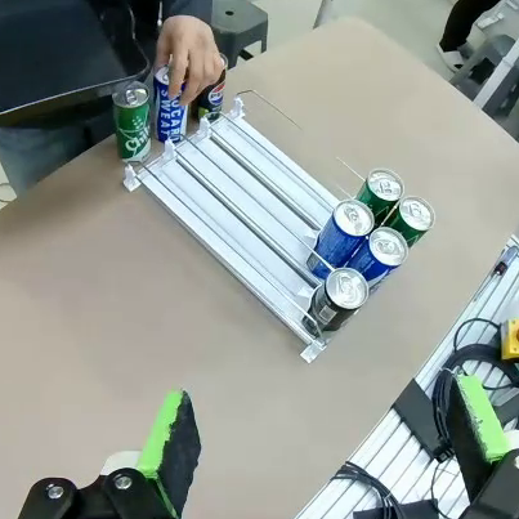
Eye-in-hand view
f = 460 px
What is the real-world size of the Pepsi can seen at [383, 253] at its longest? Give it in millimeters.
Best guess, 69mm.
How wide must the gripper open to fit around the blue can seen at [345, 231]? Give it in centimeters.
It's about 4.7cm across.
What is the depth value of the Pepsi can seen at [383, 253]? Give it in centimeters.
The Pepsi can seen at [383, 253] sits about 54.9cm away.
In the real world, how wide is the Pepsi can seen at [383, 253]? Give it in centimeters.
Close to 4.6cm.
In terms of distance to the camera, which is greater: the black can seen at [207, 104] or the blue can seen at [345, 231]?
The black can lies farther out.
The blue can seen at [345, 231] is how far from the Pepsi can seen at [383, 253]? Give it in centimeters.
The distance is about 5.2cm.
